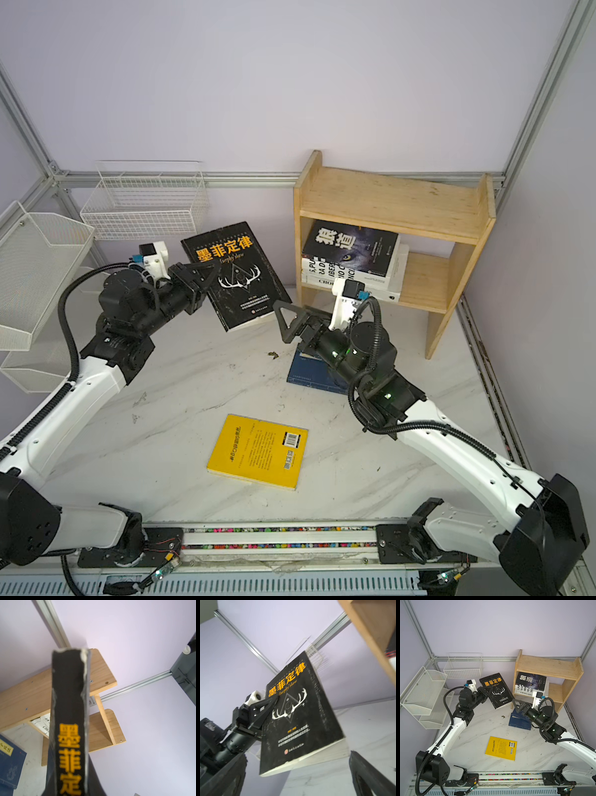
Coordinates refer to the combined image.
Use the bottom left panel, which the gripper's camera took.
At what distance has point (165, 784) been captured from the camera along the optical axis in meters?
0.68

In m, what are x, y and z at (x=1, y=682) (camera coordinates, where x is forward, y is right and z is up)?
(0.407, -0.423, 0.065)

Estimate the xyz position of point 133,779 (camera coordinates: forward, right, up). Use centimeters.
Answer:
(69.5, 19.3, -44.0)

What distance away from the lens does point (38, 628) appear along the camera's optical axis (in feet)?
1.01

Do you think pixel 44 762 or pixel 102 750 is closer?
pixel 44 762

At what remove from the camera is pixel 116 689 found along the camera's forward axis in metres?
0.85

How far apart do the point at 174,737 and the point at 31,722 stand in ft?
2.57

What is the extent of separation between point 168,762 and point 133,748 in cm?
17.2

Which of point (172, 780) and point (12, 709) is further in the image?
point (172, 780)

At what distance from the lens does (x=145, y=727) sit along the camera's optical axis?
0.79 meters

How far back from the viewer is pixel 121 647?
51.5 centimetres

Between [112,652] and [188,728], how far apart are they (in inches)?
24.18

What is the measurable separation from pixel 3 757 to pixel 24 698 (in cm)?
23.0

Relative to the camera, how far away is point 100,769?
73.1cm

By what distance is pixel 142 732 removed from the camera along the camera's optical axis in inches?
30.57

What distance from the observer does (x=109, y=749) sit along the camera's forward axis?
767 mm
